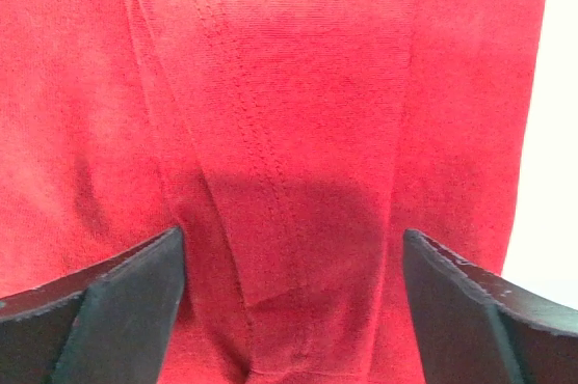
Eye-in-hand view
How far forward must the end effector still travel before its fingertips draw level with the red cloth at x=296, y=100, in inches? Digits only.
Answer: 1.0
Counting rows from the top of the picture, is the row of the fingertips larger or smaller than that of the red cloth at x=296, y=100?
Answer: larger
